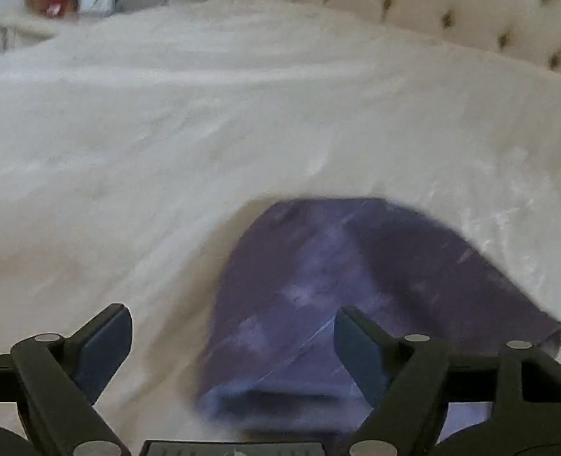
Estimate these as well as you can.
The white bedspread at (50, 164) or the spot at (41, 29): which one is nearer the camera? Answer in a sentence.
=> It's the white bedspread at (50, 164).
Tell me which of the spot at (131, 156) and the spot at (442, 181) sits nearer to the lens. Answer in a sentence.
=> The spot at (131, 156) is in front.
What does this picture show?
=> A piece of dark purple fabric lies on a rumpled, cream-white cloth surface, with a black gripper's fingers in the foreground.
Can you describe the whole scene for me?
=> A dark purple cloth item is spread over a wrinkled, off-white covering that looks like bedding and fills most of the view. Black gripper parts with dark pads reach in from the bottom of the picture. The image is rather blurry, and a few small brownish spots show along the top right edge.
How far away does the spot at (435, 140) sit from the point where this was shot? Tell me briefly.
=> About 0.606 m.
